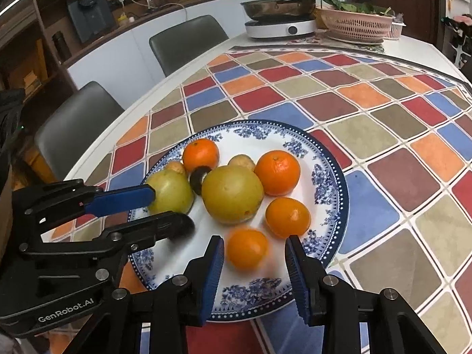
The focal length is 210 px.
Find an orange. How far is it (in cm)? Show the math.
Position in the image: (276, 169)
Edge pixels: (268, 152), (289, 192)
Apparent size = √((289 − 268)² + (192 − 152)²) = 45 px
Physical size ≈ 3.8 cm
Distance from the camera = focal length × physical size ÷ apparent size = 210 × 3.8 ÷ 45 = 17.7 cm
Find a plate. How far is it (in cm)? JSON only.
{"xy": [244, 296], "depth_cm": 13.1}
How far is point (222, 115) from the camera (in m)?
0.296
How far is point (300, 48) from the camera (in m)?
0.455
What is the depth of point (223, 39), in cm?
77.3
